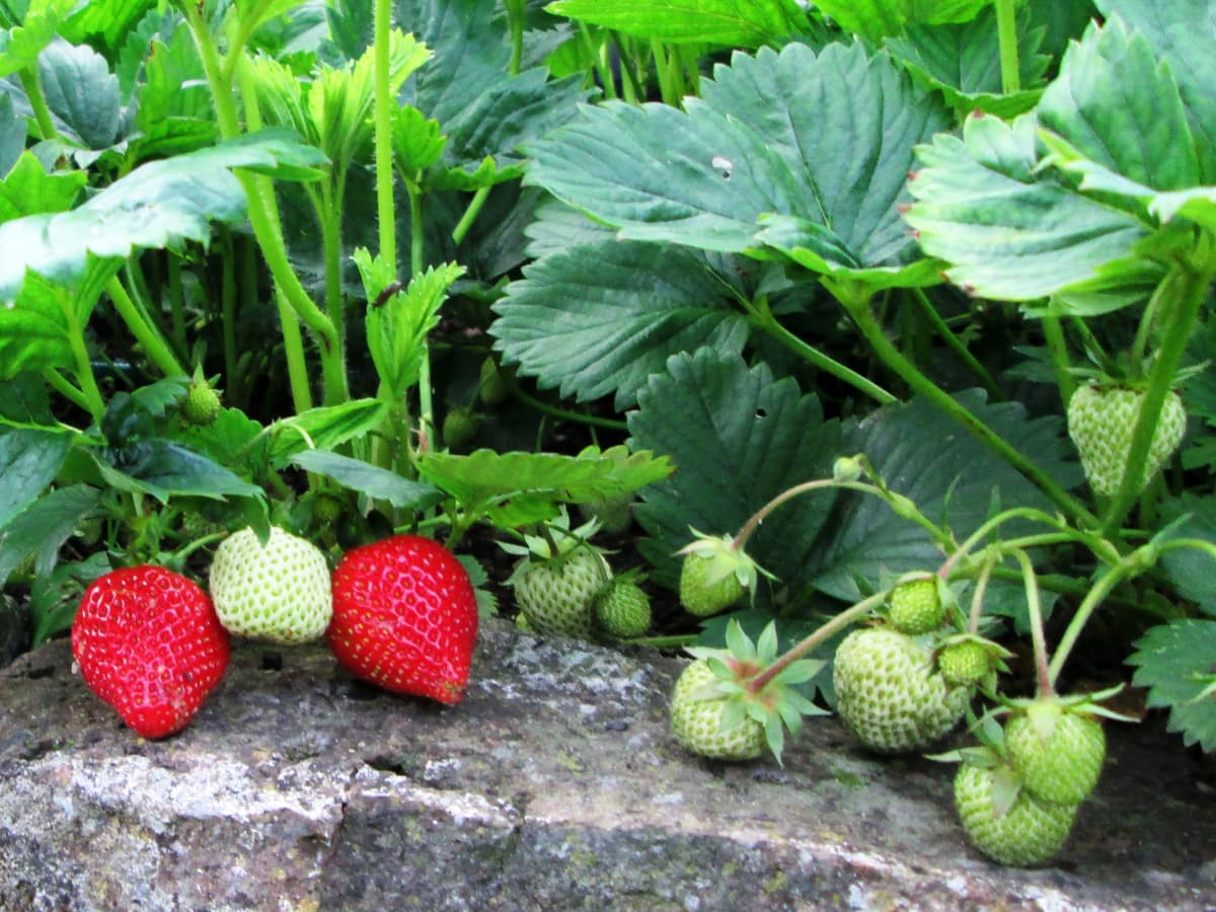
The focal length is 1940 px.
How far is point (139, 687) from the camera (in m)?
0.403
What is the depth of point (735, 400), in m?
0.472
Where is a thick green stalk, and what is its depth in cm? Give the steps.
Position in the image: (268, 215)
Edge pixels: (187, 4), (336, 401)
Size in the image = √((336 - 187)² + (401 - 4)²) = 424 px
Actual size ≈ 9.8 cm
Distance from the camera = focal length · actual size / size in the image = 1940 · 9.8 / 424 = 44.8 cm
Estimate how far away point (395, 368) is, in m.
0.434
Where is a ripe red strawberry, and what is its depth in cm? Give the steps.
Position in the image: (405, 616)
Edge pixels: (366, 545), (450, 703)
Size in the image = √((450 - 366)² + (703 - 545)²) = 179 px
Actual size ≈ 3.9 cm
Distance from the camera = focal length · actual size / size in the image = 1940 · 3.9 / 179 = 42.3 cm
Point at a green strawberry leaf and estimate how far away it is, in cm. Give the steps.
Position in the image: (756, 157)
Edge pixels: (527, 178), (946, 124)
Size in the image = √((946 - 527)² + (178 - 124)²) = 422 px
Actual size ≈ 9.9 cm
Distance from the camera = focal length · actual size / size in the image = 1940 · 9.9 / 422 = 45.5 cm
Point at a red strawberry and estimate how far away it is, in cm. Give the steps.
Position in the image: (150, 647)
Edge pixels: (116, 571), (184, 726)
Size in the image = √((184 - 116)² + (726 - 571)²) = 169 px
Actual size ≈ 3.6 cm
Distance from the camera = focal length · actual size / size in the image = 1940 · 3.6 / 169 = 41.3 cm
